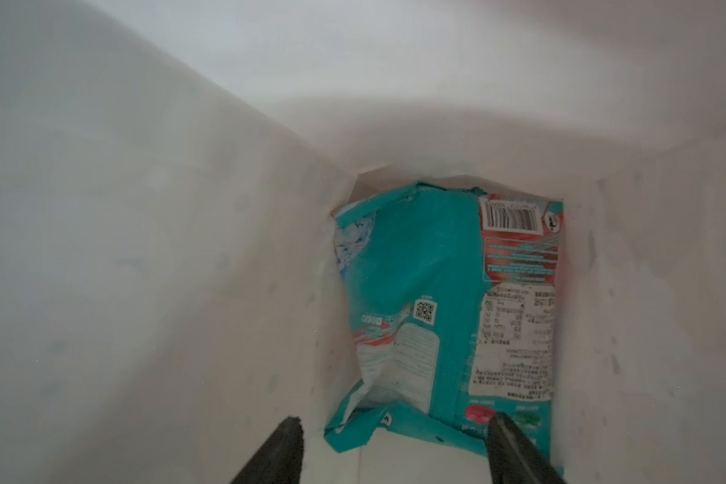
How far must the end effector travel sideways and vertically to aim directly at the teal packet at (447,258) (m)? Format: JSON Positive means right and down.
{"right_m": 0.029, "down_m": -0.017}
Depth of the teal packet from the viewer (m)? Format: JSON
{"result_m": 0.152}
